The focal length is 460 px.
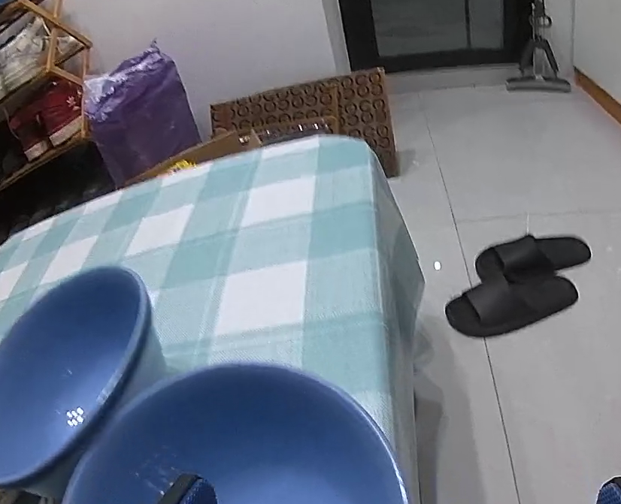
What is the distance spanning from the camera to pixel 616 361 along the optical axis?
692 millimetres

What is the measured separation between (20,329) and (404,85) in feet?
6.02

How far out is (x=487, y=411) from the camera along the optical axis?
0.70 meters

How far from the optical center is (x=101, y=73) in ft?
3.97

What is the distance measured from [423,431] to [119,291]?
58.0cm

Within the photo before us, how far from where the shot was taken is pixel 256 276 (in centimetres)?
40.9

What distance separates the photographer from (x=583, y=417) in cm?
63.3

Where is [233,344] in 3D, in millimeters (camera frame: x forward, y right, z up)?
(352, -61, -70)

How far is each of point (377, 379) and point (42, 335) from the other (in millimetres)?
266

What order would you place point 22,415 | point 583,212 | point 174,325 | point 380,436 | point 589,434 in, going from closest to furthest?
point 380,436 < point 22,415 < point 174,325 < point 589,434 < point 583,212

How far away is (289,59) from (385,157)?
39.2cm

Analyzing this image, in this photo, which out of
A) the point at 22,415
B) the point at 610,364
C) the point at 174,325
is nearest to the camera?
the point at 22,415

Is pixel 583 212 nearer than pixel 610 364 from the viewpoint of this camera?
No

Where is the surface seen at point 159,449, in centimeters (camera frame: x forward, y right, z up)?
(22.1, -8.4, -9.9)

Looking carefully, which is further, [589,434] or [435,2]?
[435,2]

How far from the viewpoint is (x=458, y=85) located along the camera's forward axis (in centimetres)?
182.6

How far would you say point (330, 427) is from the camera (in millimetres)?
196

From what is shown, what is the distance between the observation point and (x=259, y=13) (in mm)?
1131

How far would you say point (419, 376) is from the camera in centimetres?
79.3

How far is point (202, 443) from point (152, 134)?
1004mm

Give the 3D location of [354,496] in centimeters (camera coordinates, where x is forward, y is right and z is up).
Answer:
(19.1, 1.7, -11.2)

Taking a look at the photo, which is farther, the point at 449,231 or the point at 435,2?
the point at 435,2

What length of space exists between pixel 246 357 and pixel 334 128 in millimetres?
979
